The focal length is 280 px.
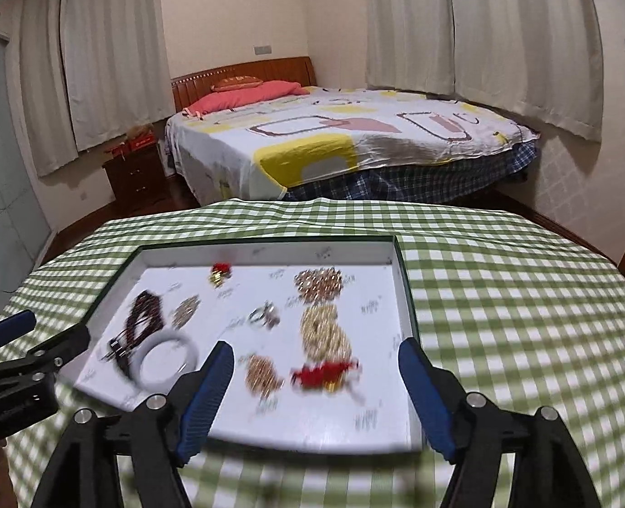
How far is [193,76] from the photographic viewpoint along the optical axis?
6.256 ft

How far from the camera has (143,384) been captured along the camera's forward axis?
0.193 meters

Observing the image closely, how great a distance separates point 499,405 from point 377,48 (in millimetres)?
2177

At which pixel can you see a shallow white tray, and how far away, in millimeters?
(403, 290), 238 millimeters

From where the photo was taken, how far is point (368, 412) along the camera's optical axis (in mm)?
172

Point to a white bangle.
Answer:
(189,349)

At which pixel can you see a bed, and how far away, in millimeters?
(346, 144), 553 millimeters

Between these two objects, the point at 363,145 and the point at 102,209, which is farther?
the point at 102,209

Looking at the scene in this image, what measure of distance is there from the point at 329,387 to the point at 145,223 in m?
0.537

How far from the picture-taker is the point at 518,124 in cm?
104.2

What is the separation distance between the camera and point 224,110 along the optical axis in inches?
66.46

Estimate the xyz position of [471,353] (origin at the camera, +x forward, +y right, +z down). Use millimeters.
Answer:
(199, 136, 82)

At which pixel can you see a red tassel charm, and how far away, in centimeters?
(324, 372), 19.5 centimeters

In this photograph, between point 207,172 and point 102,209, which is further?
point 102,209

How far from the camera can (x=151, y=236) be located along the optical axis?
1.363 feet

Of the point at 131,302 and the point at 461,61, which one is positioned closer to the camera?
the point at 131,302

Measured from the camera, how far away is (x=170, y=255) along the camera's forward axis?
13.11 inches

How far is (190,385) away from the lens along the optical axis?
0.080m

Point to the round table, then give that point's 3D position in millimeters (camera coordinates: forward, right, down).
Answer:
(528, 303), at (230, 233, 49)

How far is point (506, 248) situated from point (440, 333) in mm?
189

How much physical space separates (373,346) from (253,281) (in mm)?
149

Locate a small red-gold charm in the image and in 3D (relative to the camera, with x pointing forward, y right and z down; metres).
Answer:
(220,274), at (0.315, -0.108, 0.023)

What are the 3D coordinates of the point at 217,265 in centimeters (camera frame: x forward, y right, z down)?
(32.5, -11.5, 1.3)
